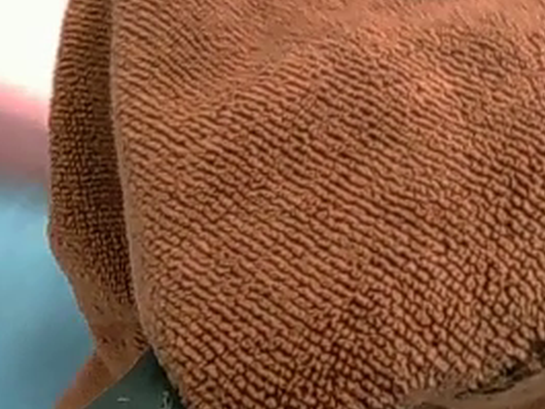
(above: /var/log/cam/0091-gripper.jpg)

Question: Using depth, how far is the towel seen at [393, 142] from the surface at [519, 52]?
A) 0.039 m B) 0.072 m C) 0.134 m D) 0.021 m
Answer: D) 0.021 m

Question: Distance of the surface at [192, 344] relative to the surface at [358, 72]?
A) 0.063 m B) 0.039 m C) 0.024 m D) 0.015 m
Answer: B) 0.039 m

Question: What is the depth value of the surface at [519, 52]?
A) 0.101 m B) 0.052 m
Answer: A) 0.101 m

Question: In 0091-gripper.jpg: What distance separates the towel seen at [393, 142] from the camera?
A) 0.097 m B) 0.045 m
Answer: A) 0.097 m

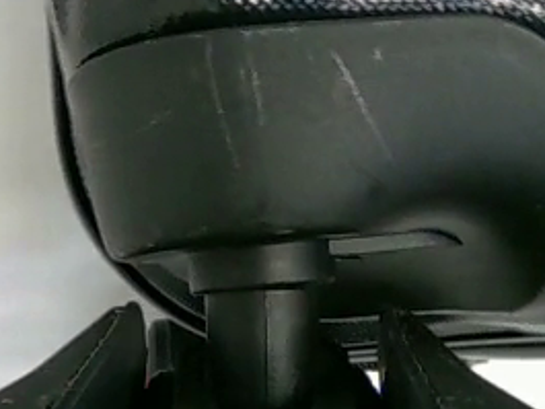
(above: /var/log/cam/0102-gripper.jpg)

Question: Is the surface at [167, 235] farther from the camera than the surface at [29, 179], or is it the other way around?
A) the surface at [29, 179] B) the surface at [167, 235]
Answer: A) the surface at [29, 179]

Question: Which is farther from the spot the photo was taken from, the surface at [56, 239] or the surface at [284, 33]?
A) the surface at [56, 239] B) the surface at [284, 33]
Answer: A) the surface at [56, 239]

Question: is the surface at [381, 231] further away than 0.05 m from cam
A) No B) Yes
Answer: B) Yes

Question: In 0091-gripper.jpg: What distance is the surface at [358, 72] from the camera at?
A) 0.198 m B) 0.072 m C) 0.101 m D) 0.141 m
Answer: C) 0.101 m

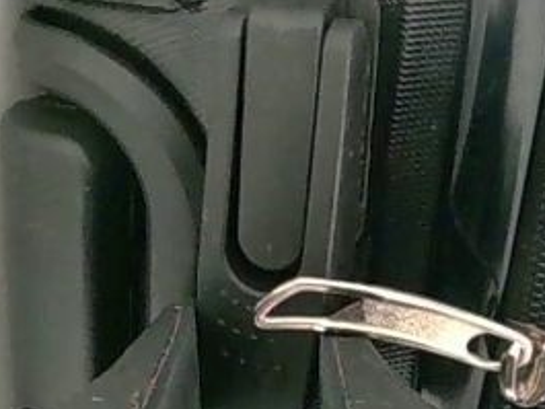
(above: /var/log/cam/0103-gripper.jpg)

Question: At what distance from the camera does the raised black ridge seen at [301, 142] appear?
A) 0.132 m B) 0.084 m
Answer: A) 0.132 m

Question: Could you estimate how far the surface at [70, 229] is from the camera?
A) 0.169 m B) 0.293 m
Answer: A) 0.169 m

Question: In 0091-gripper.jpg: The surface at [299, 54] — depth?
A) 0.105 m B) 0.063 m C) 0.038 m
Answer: A) 0.105 m

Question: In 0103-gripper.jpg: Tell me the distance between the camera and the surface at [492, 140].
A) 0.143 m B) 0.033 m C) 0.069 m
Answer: A) 0.143 m

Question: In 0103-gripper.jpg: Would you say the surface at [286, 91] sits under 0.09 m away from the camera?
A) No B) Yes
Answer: A) No

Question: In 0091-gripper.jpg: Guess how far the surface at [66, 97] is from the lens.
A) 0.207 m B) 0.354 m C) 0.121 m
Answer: C) 0.121 m

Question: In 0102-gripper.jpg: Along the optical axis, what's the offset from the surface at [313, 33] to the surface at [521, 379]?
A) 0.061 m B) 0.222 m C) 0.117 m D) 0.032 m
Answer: B) 0.222 m

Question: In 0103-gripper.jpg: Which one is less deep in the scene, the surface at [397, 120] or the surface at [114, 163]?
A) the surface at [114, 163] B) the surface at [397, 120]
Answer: B) the surface at [397, 120]

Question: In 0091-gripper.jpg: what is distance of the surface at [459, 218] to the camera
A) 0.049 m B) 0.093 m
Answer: B) 0.093 m

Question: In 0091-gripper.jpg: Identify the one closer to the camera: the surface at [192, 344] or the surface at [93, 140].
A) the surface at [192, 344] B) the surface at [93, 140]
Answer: A) the surface at [192, 344]

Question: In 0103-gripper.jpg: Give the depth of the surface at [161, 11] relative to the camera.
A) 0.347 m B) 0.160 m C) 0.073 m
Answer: B) 0.160 m

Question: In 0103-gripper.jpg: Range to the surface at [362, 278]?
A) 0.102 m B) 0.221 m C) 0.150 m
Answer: C) 0.150 m

